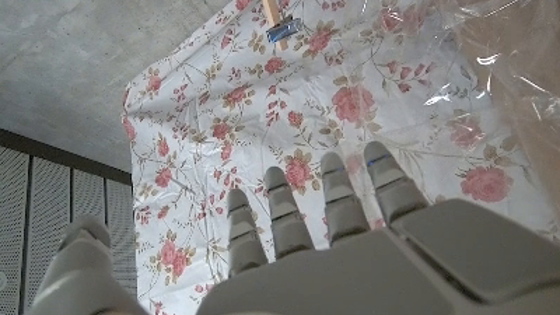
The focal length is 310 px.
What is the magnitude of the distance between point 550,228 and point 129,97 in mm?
1128

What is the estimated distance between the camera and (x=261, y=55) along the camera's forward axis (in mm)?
874

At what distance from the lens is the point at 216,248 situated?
28.15 inches

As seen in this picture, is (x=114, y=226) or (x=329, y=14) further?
(x=114, y=226)

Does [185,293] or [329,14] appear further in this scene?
[329,14]

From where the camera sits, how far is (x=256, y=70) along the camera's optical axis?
33.93 inches

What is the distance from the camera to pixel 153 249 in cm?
79.5

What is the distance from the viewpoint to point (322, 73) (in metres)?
0.751

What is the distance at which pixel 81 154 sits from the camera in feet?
5.143

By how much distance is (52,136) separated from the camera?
1.380 m

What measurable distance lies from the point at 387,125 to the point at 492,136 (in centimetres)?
16.9

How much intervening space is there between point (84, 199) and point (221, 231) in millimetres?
1170

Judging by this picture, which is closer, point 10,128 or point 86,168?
point 10,128

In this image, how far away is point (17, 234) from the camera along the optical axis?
1.151 metres

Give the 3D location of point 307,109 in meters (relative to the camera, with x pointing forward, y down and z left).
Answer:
(0.743, -0.101, -0.059)

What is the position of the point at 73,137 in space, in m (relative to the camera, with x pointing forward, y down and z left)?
(1.434, -0.089, 1.020)

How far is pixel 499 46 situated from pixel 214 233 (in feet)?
1.998

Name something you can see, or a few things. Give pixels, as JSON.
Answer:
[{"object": "film", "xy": [521, 80]}]
